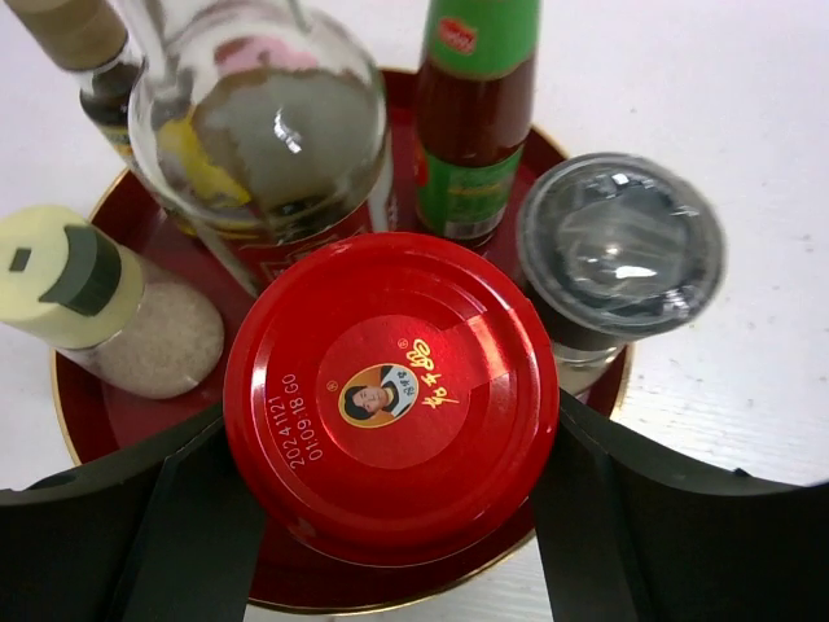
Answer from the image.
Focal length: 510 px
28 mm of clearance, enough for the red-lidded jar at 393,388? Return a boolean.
False
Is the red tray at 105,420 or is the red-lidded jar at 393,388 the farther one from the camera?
The red tray.
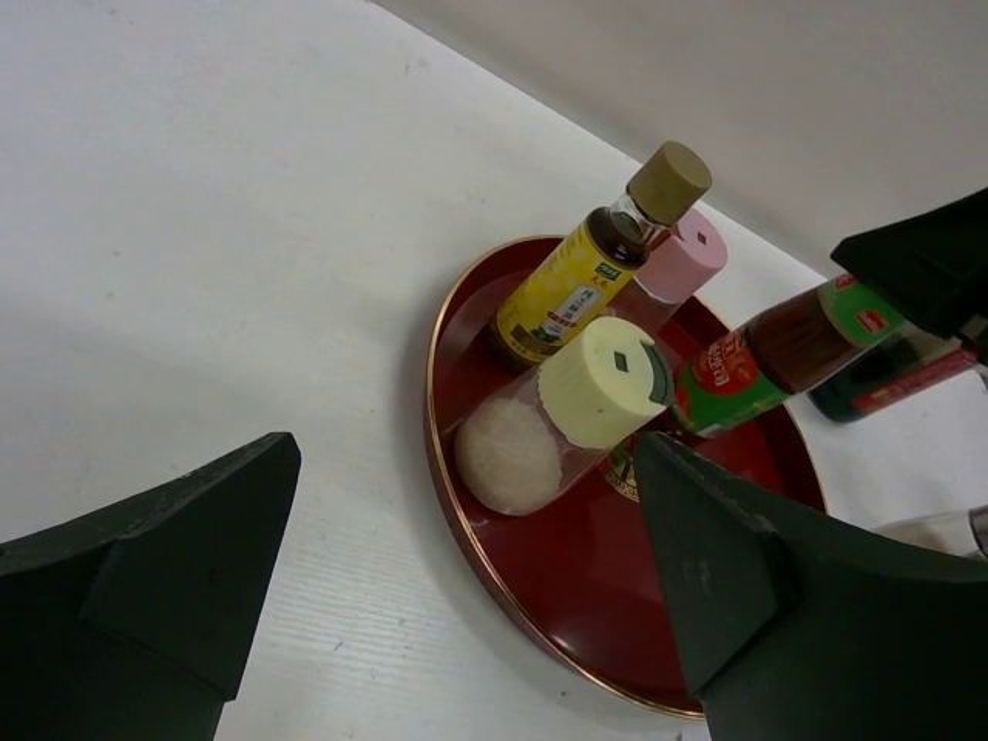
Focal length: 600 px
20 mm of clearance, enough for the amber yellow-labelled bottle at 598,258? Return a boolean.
False
